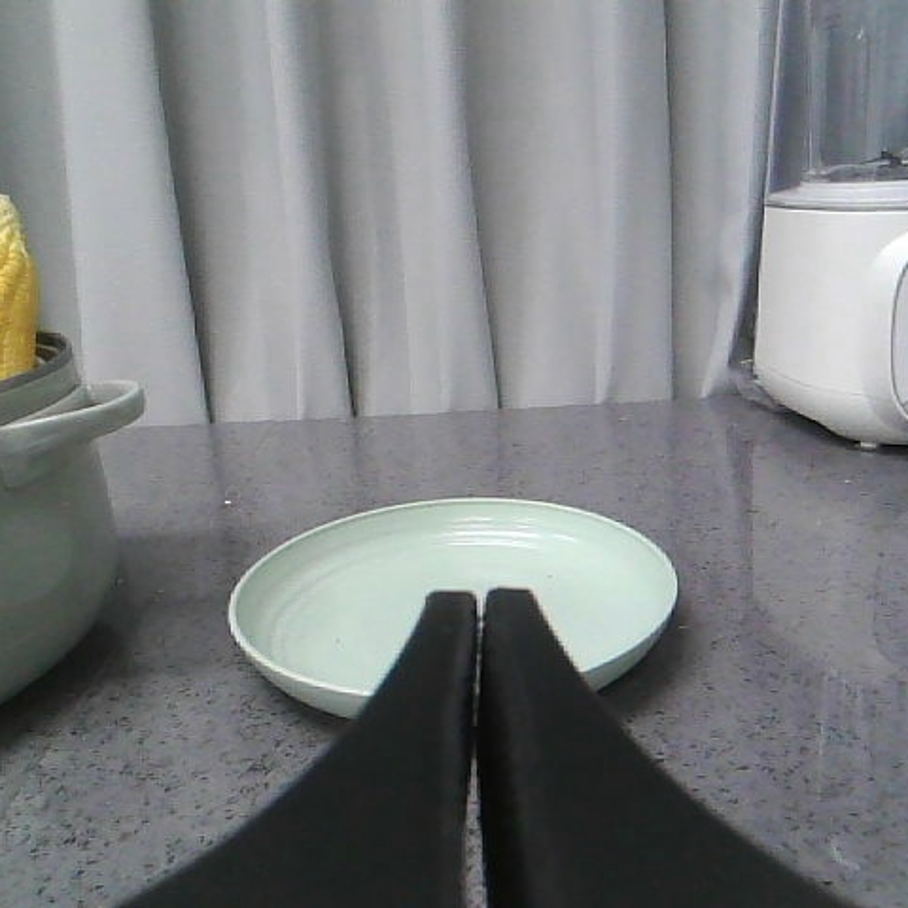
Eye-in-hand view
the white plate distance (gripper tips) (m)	0.327
